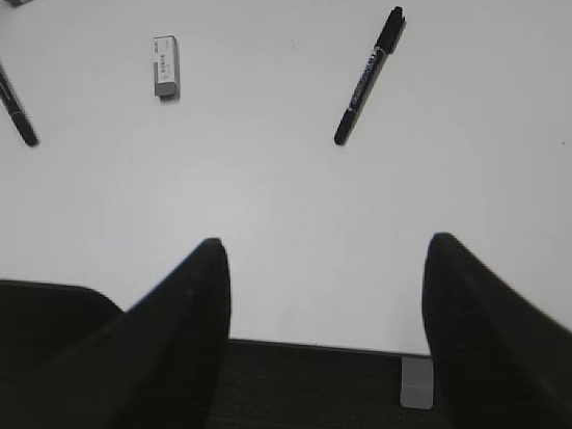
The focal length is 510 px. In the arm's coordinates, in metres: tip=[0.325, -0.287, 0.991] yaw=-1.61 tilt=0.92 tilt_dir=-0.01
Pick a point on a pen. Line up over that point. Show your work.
Pen: at (371, 75)
Going straight down, the gripper lands at: (338, 421)
Offset right in the image ≈ 0.031 m
Offset up in the image ≈ 0.211 m
Image right, in the arm's axes = (cos(yaw), sin(yaw)) = (cos(-1.61), sin(-1.61)) = (-0.039, -0.999)
Image up, in the arm's axes = (-sin(yaw), cos(yaw)) = (0.999, -0.039)
Move = offset right * image right + offset up * image up = 0.031 * (-0.039, -0.999) + 0.211 * (0.999, -0.039) = (0.210, -0.039) m
Target = tip + move = (0.325, -0.287) + (0.210, -0.039) = (0.535, -0.326) m
Length of the move = sqrt(0.210^2 + (-0.039)^2) = 0.214 m
Lined up before moving (within 0.02 m)? 0.214 >= 0.02, so no
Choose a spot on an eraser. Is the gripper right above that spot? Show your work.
Eraser: at (165, 66)
Going straight down, the gripper lands at: (338, 421)
Offset right in the image ≈ -0.126 m
Offset up in the image ≈ 0.219 m
Image right, in the arm's axes = (cos(yaw), sin(yaw)) = (cos(-1.61), sin(-1.61)) = (-0.039, -0.999)
Image up, in the arm's axes = (-sin(yaw), cos(yaw)) = (0.999, -0.039)
Move = offset right * image right + offset up * image up = -0.126 * (-0.039, -0.999) + 0.219 * (0.999, -0.039) = (0.224, 0.117) m
Target = tip + move = (0.325, -0.287) + (0.224, 0.117) = (0.549, -0.170) m
Length of the move = sqrt(0.224^2 + 0.117^2) = 0.253 m
Lined up (within 0.02 m)? 0.253 >= 0.02, so no
